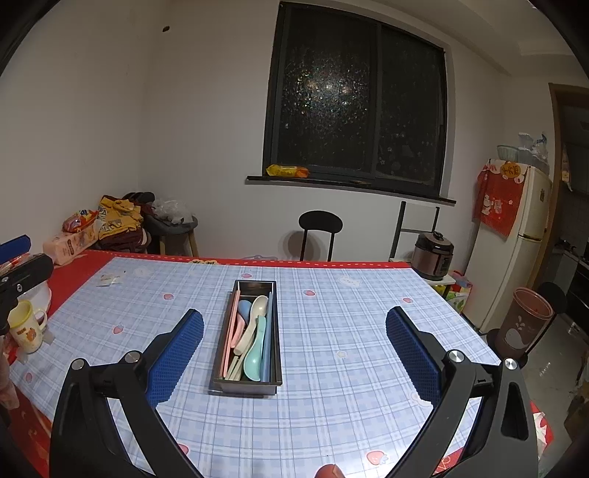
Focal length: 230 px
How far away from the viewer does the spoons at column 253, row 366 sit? ~0.317m
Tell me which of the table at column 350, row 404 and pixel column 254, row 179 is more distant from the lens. pixel column 254, row 179
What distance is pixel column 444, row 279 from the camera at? ~1.281m
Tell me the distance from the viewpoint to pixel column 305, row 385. ~0.308m
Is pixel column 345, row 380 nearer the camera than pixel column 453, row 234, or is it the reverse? pixel column 345, row 380
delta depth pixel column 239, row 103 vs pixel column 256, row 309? ~0.699m
